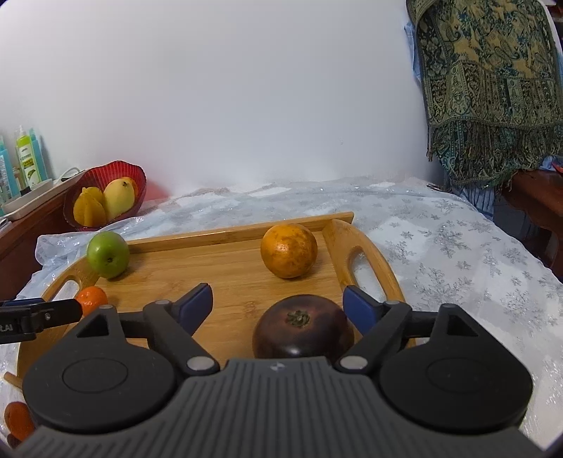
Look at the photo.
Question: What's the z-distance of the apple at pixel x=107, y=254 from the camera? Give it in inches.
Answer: 10.3 inches.

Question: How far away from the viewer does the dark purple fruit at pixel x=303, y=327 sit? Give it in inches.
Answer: 5.6 inches.

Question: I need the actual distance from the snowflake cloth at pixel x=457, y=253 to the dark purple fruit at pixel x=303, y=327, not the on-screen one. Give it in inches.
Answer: 9.2 inches.

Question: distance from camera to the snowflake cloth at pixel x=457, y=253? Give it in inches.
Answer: 10.3 inches.

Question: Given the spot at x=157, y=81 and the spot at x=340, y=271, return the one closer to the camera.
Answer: The spot at x=340, y=271.

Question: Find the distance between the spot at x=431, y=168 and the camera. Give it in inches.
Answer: 24.6 inches.

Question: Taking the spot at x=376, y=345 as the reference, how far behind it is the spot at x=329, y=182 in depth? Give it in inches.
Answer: 20.8 inches.

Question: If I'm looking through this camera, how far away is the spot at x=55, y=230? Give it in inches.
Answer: 17.4 inches.

